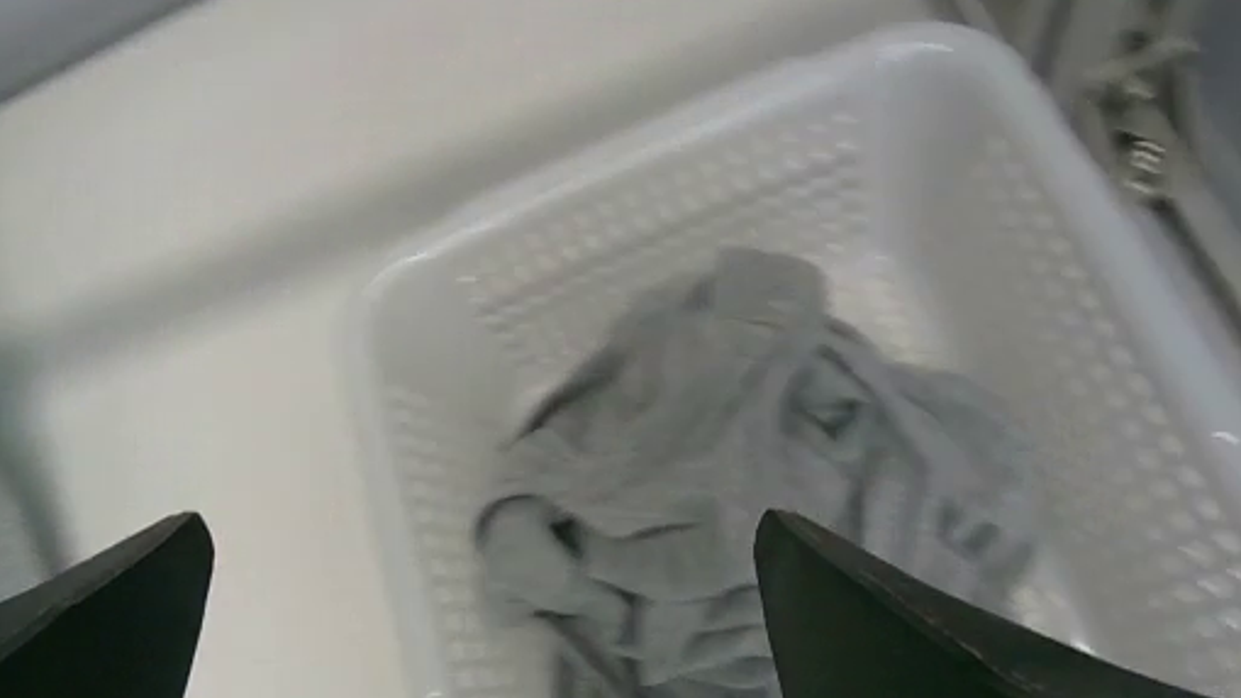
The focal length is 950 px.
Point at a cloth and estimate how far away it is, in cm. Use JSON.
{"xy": [732, 406], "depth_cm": 30.6}
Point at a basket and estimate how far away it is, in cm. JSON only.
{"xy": [905, 157], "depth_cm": 37.3}
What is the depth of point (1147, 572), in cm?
32.1
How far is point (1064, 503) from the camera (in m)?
0.356
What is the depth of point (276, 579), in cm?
47.8
